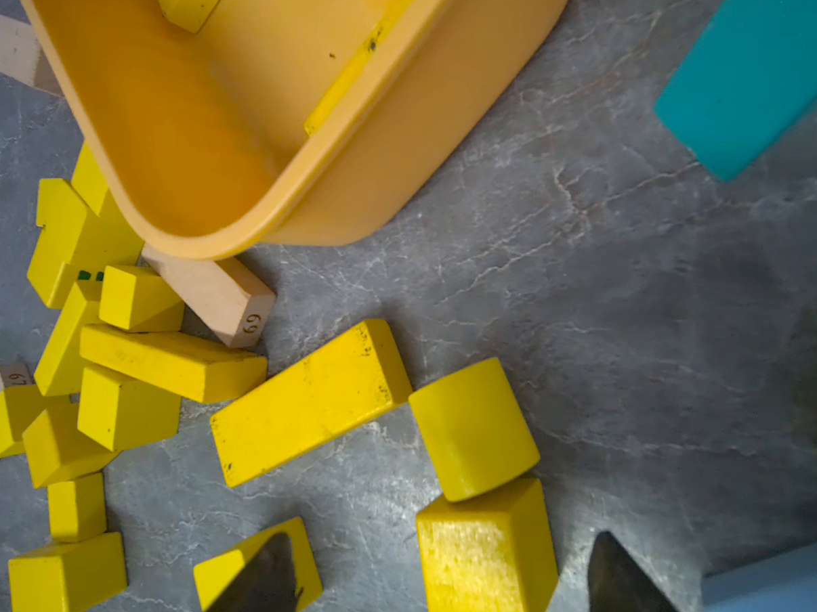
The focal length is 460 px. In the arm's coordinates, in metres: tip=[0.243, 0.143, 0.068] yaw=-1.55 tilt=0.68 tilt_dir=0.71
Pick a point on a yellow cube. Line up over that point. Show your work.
Yellow cube: pixel (486, 559)
Spot straight below the gripper: (486, 516)
Offset right in the image ≈ 0.000 m
Offset up in the image ≈ -0.011 m
Image right, in the arm's axes = (cos(yaw), sin(yaw)) = (cos(-1.55), sin(-1.55)) = (0.021, -1.000)
Image up, in the arm's axes = (-sin(yaw), cos(yaw)) = (1.000, 0.021)
Move = offset right × image right + offset up × image up = 0.000 × (0.021, -1.000) + (-0.011) × (1.000, 0.021) = (-0.011, 0.000) m
Target = tip + move = (0.243, 0.143) + (-0.011, 0.000) = (0.232, 0.143) m
Length of the move = √((-0.011)² + 0.000²) = 0.011 m
Lined up to begin with (within 0.02 m)? 0.011 < 0.02, so yes
